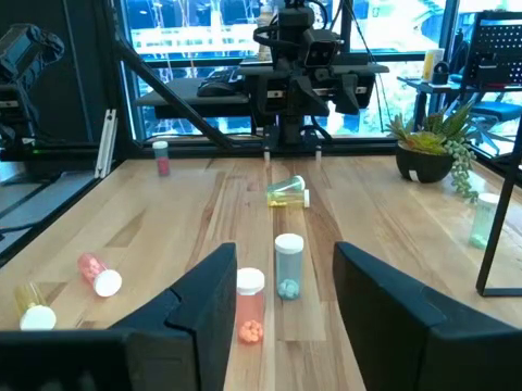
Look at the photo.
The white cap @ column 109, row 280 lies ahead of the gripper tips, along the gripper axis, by 0.21 metres.
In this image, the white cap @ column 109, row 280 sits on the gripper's left.
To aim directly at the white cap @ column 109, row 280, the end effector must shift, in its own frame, down.
